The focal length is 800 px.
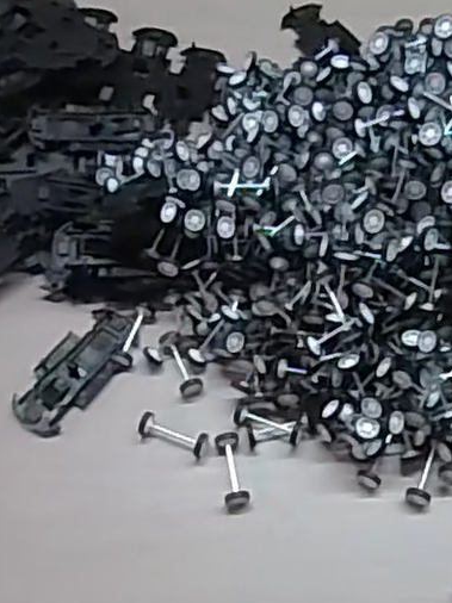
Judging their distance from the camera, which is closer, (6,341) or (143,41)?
(6,341)

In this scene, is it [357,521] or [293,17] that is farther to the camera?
[293,17]

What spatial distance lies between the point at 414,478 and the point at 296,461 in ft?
0.169

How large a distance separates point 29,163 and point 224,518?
0.209 m

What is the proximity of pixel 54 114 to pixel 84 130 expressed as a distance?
0.016 metres

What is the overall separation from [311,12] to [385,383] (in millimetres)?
254

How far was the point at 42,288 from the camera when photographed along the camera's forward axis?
392 millimetres

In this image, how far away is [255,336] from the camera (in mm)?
354

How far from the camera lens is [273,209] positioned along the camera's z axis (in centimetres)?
35.4

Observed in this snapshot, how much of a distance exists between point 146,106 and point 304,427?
0.204 metres

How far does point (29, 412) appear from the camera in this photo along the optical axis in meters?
0.357

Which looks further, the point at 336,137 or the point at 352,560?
the point at 336,137

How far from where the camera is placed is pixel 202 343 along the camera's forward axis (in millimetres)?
367

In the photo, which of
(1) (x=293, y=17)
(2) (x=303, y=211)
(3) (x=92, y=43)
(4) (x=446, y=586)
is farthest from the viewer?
(1) (x=293, y=17)

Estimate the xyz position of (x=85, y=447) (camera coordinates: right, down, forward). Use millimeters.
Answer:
(-61, 65, 351)

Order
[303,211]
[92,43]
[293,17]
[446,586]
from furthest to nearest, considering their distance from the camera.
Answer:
[293,17] > [92,43] > [303,211] > [446,586]

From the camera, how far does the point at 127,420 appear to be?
1.169 ft

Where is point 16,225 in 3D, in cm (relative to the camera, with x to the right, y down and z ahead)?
(-10.0, -3.6, 39.6)

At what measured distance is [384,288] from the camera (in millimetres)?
344

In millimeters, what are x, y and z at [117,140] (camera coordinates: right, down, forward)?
(-56, -83, 428)

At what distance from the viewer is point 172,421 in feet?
1.162

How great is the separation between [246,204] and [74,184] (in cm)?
9.5

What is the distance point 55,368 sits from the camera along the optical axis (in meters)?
0.368
